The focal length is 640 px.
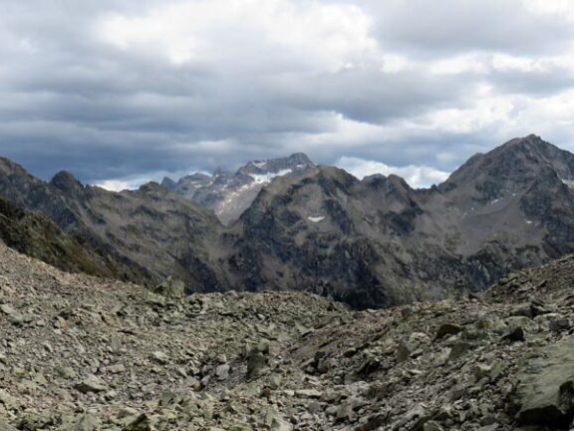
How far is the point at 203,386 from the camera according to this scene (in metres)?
36.1

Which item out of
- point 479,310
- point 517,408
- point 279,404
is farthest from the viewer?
point 479,310

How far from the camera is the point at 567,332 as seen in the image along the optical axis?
19.7m

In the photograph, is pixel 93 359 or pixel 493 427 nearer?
pixel 493 427

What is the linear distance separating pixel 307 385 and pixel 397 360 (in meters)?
4.09

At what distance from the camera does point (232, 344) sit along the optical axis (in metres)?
42.4

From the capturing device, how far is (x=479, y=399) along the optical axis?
1733cm

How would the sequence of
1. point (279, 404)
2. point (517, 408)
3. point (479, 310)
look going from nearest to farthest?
point (517, 408) → point (279, 404) → point (479, 310)

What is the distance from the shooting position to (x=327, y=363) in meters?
32.2

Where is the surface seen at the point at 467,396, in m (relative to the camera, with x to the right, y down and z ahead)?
(5.15, 5.15, 17.97)

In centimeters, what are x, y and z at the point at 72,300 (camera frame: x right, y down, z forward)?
(-1508, 600, 4575)

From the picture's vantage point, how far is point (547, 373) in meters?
15.8

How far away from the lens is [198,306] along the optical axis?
5228 cm

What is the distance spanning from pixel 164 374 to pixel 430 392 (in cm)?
2029

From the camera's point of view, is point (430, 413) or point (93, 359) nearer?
point (430, 413)

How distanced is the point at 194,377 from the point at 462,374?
69.3 feet

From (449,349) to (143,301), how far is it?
3028cm

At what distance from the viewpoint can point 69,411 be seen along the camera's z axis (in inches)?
975

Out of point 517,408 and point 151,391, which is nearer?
point 517,408

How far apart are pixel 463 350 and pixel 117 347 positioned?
22482 millimetres

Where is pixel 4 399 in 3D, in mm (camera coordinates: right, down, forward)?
(-10684, 6967, 24767)

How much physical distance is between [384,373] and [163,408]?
382 inches

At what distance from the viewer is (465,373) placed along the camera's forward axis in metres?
20.1
